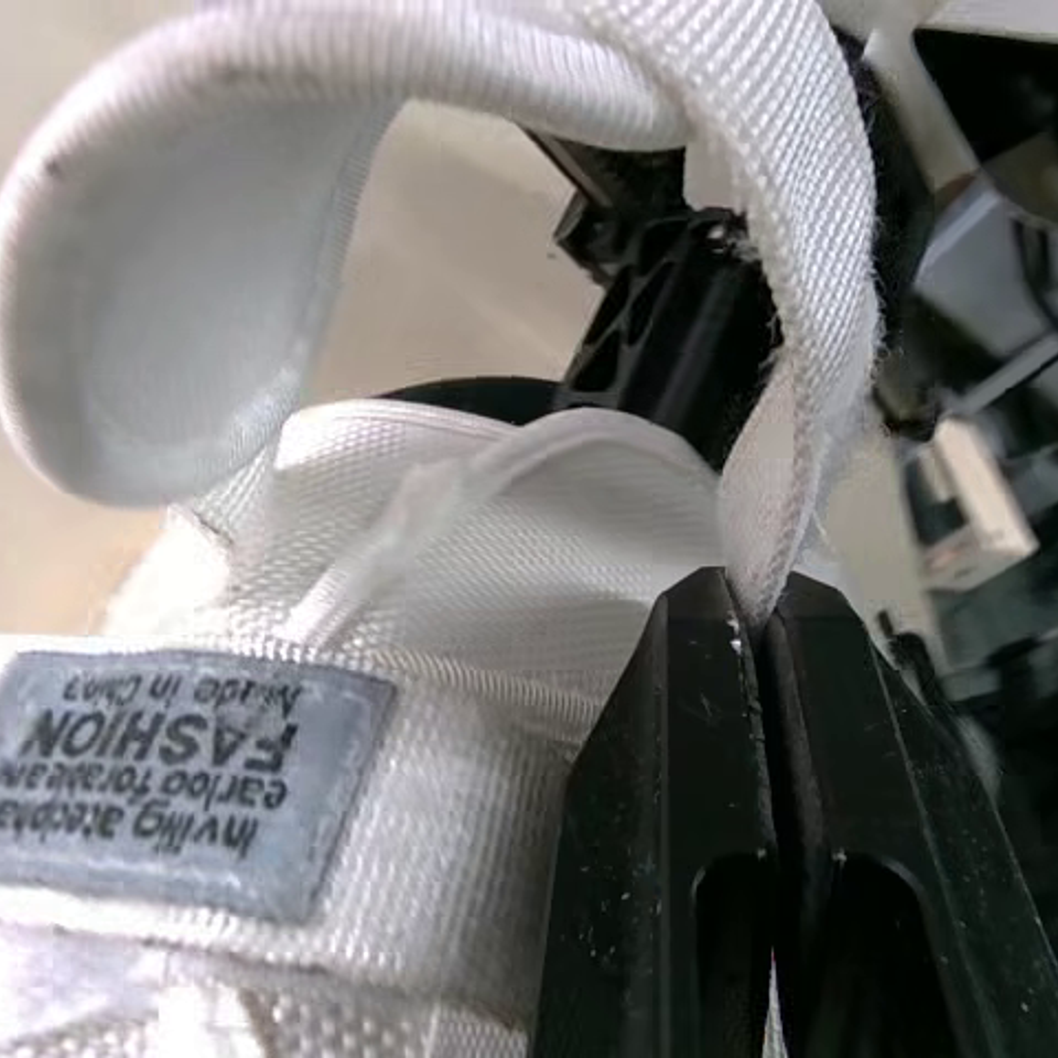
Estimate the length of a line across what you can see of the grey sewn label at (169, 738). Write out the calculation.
True span ≈ 1.9 cm
Opposite edges: (146, 901), (182, 648)
Apparent span = sqrt((182 - 146)^2 + (901 - 648)^2) = 256 px
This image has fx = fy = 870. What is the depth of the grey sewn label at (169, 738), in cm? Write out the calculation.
Depth = focal length * true span / apparent span = 870 * 1.9 / 256 = 6.5 cm
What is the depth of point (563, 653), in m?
0.095
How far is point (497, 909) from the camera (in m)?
0.067
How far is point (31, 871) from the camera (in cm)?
6.0
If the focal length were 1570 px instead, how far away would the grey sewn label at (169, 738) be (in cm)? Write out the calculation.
Depth = focal length * true span / apparent span = 1570 * 1.9 / 256 = 11.7 cm
